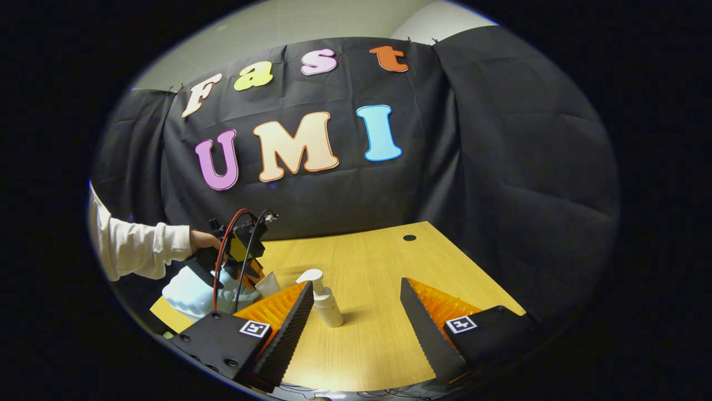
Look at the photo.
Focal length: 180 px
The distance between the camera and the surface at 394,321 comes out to 33cm.
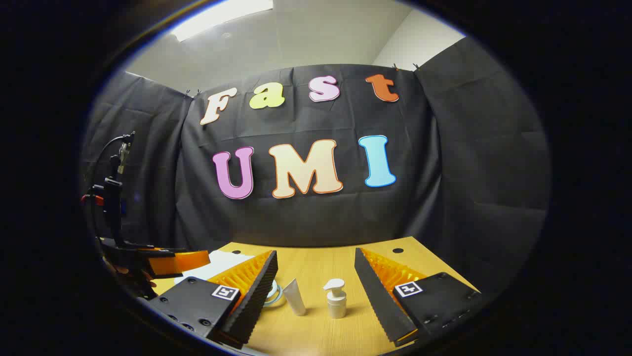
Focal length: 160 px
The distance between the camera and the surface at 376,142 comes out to 79cm.
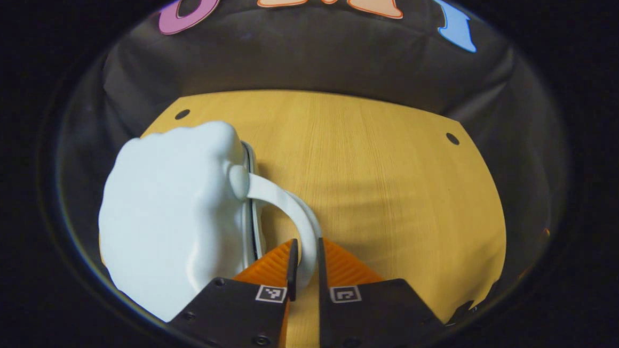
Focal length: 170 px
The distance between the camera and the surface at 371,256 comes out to 20cm.
